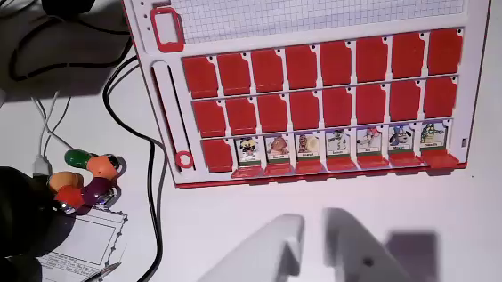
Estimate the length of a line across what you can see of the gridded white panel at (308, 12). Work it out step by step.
Real size ≈ 23.8 cm
Edge pixels: (178, 12), (459, 12)
Size in the image = 459 - 178 = 281 px
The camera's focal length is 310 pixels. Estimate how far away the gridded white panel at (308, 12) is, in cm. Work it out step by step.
Depth = focal length × real size / size in the image = 310 × 23.8 / 281 = 26.3 cm
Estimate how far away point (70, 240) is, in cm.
33.6
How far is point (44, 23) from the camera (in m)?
0.454
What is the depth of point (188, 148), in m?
0.319
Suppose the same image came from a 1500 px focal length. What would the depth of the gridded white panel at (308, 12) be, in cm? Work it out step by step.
Depth = focal length × real size / size in the image = 1500 × 23.8 / 281 = 127.0 cm
